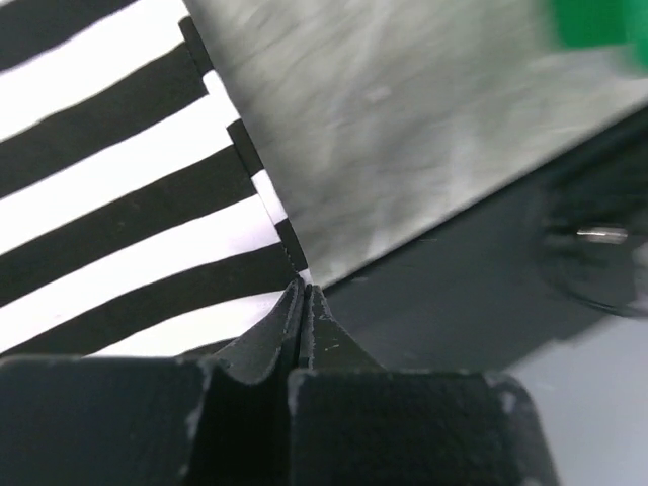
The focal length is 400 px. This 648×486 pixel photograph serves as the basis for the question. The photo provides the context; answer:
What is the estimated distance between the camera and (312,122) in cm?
17.9

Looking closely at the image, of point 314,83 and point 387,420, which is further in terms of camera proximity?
point 314,83

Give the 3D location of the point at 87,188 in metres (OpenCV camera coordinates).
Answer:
(-0.097, -0.023, 0.162)

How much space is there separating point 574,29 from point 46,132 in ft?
0.756

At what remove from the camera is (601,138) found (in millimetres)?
218

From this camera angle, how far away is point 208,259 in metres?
0.182

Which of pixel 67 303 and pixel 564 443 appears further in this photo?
pixel 564 443

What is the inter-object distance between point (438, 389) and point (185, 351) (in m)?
0.184

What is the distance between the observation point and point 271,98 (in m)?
0.172

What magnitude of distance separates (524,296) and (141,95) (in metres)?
0.230

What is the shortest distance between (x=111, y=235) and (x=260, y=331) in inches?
4.28

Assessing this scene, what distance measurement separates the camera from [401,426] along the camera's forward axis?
0.030 meters

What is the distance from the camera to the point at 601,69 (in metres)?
0.205

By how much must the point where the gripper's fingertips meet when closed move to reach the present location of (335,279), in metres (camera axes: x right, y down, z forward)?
(0.013, 0.000, 0.059)

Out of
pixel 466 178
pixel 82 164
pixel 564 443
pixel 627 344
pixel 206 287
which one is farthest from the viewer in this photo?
pixel 564 443

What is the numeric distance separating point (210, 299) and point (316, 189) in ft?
0.238

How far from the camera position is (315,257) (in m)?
0.201

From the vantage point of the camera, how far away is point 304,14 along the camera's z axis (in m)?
0.164

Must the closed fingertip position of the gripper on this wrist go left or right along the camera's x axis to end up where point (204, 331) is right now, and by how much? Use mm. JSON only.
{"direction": "left", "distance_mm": 52}

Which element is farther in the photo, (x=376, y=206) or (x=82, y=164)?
(x=376, y=206)

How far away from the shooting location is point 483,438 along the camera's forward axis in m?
0.030

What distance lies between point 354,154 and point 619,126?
15.4 centimetres

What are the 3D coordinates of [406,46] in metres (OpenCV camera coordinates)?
(0.038, -0.090, 0.178)

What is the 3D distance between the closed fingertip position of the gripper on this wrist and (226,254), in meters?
0.053

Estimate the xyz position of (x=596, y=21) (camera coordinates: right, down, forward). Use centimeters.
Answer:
(11.6, -9.5, 16.6)

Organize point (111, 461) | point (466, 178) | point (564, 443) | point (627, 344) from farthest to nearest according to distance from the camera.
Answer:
point (564, 443)
point (627, 344)
point (466, 178)
point (111, 461)

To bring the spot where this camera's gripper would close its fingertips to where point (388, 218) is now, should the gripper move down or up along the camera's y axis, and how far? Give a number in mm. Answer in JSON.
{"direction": "up", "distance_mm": 32}
